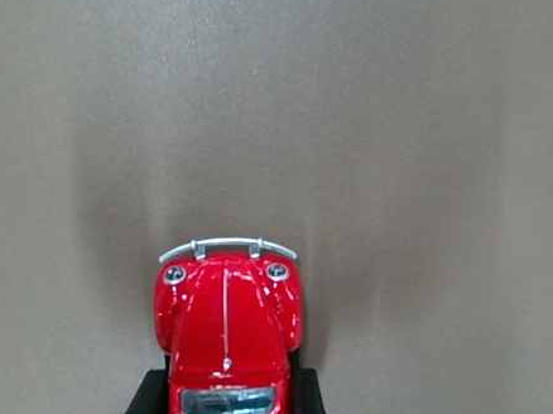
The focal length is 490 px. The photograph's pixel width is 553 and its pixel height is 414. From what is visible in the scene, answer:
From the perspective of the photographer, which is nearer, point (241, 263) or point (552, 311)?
point (241, 263)

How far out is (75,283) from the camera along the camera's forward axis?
156mm

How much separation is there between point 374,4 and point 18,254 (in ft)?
0.45

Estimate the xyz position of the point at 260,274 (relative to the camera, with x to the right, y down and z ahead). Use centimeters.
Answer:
(-0.5, 1.9, 14.1)

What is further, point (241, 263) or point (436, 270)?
point (436, 270)

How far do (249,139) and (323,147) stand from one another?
0.077 feet

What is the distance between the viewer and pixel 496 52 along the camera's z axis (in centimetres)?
15.4

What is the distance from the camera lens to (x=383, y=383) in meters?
0.16

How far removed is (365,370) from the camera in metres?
0.16

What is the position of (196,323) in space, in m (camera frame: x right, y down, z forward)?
(-0.022, 0.032, 0.133)

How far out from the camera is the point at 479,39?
0.15m

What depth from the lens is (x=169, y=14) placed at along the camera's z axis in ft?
0.49

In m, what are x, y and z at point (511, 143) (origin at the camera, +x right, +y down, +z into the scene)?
(0.074, -0.020, 0.156)

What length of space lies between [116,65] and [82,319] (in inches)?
3.24

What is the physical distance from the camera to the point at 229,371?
0.424 ft

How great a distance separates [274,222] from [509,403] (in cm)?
10.0

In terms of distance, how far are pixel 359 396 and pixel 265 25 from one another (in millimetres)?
123

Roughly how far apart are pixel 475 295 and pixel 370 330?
3.6 cm

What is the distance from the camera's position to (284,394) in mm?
132

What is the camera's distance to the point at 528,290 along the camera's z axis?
161 millimetres
